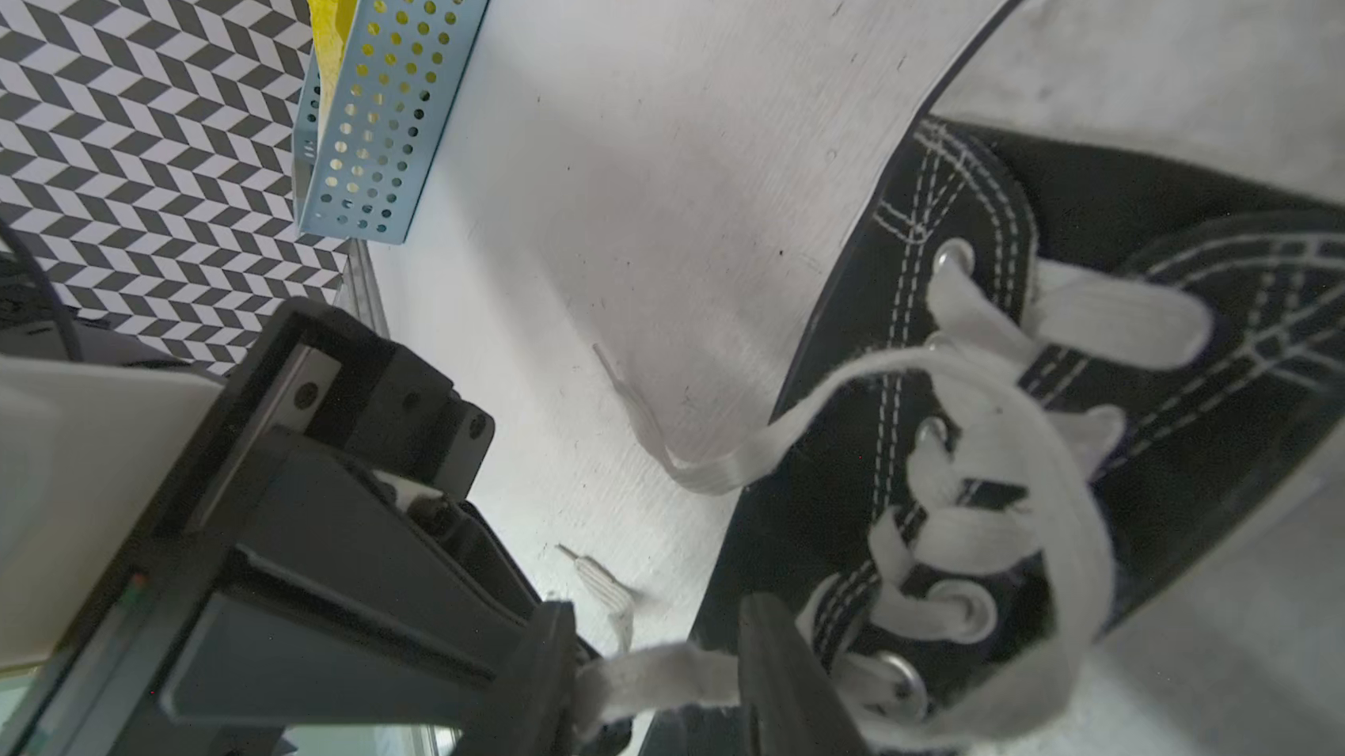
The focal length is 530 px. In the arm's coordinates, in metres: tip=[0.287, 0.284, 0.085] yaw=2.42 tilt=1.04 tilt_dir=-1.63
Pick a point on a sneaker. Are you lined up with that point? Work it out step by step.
Sneaker: at (1068, 378)
Going straight down, the gripper lands at: (807, 571)
Error right in the picture ≈ 0.061 m
Error up in the picture ≈ 0.036 m
Picture right, in the arm's axes = (cos(yaw), sin(yaw)) = (cos(2.42), sin(2.42)) = (-0.751, 0.661)
Picture up, in the arm's axes = (-sin(yaw), cos(yaw)) = (-0.661, -0.751)
Move = error right × picture right + error up × picture up = 0.061 × (-0.751, 0.661) + 0.036 × (-0.661, -0.751) = (-0.070, 0.013) m
New position = tip + move = (0.287, 0.284) + (-0.070, 0.013) = (0.217, 0.297) m
Length of the move = √((-0.070)² + 0.013²) = 0.071 m
Lined up (within 0.02 m)? 0.071 ≥ 0.02, so no
